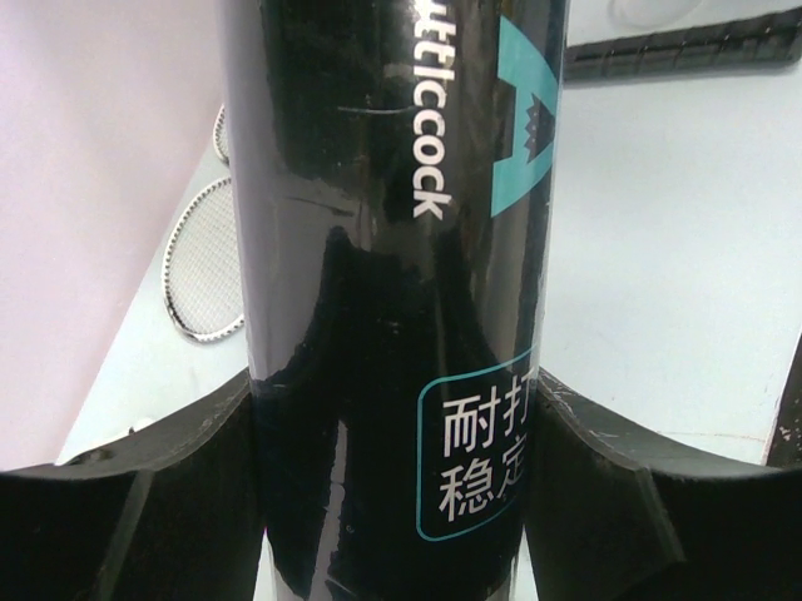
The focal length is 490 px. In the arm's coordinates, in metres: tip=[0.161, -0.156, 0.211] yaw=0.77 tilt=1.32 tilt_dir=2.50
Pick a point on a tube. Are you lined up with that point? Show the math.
Tube: pixel (391, 122)
Where the gripper would land if lowered straight down: (399, 362)
Gap right in the picture ≈ 0.048 m
Gap up in the picture ≈ 0.011 m
Picture right, in the arm's axes = (cos(yaw), sin(yaw)) = (cos(0.77), sin(0.77)) = (0.718, 0.696)
Picture up, in the arm's axes = (-sin(yaw), cos(yaw)) = (-0.696, 0.718)
Move = gap right × picture right + gap up × picture up = 0.048 × (0.718, 0.696) + 0.011 × (-0.696, 0.718) = (0.027, 0.041) m
Target = tip + move = (0.161, -0.156) + (0.027, 0.041) = (0.188, -0.115) m
Distance to move = √(0.027² + 0.041²) = 0.049 m
Lined up (within 0.02 m)? 0.049 ≥ 0.02, so no
